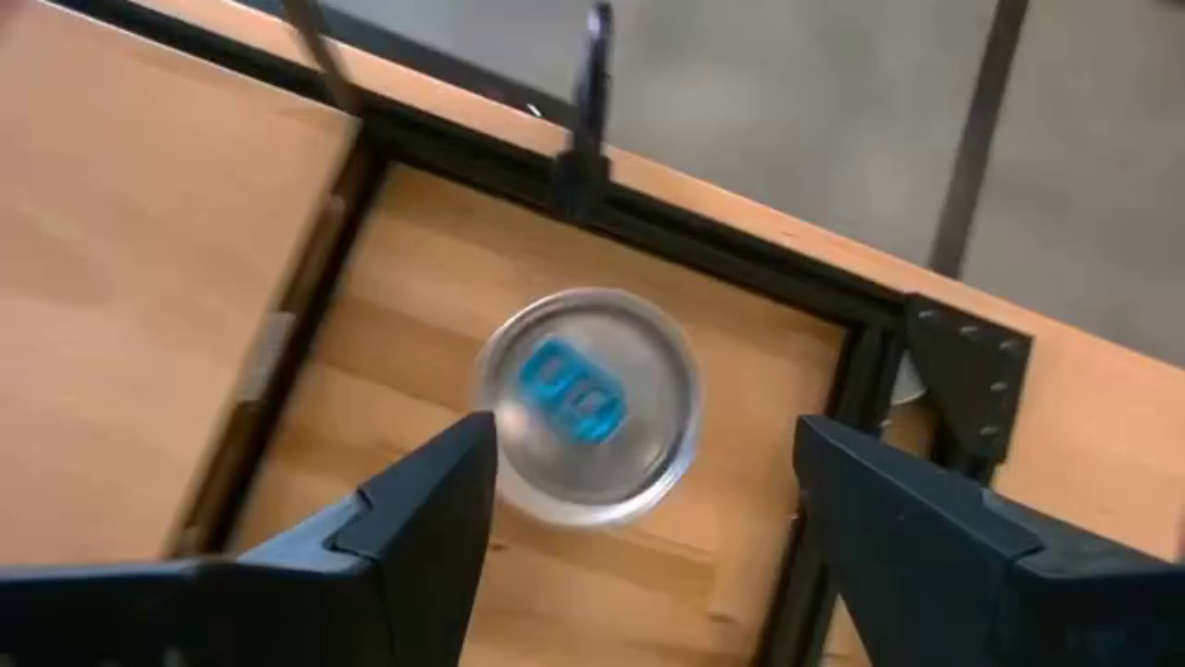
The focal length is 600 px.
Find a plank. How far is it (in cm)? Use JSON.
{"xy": [171, 158], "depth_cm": 22.5}
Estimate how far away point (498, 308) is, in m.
0.275
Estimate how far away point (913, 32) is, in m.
1.298
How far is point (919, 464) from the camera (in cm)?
8.3
